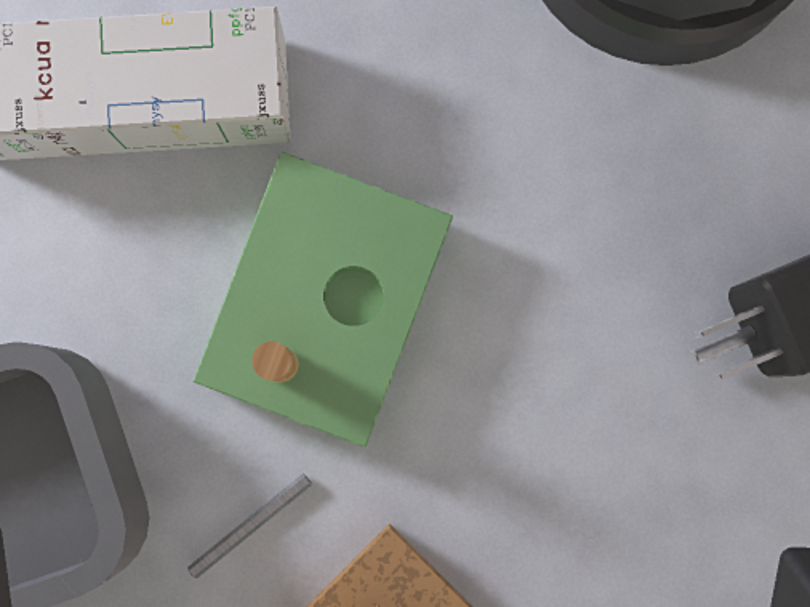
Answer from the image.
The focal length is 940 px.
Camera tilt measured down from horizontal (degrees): 84 degrees
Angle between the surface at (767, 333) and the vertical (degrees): 0 degrees
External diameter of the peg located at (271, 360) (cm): 1.0 centimeters
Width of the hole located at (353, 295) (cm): 1.7 centimeters
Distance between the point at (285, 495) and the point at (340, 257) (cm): 7.2 centimeters
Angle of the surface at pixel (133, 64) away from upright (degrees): 90 degrees
